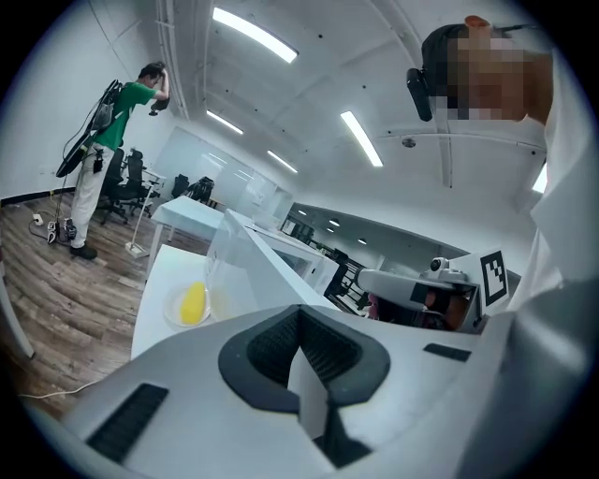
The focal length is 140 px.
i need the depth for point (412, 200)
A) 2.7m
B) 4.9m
A) 2.7m
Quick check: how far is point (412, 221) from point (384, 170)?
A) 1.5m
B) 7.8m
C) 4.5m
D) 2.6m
A) 1.5m
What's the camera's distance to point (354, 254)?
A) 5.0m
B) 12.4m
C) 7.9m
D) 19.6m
A) 5.0m
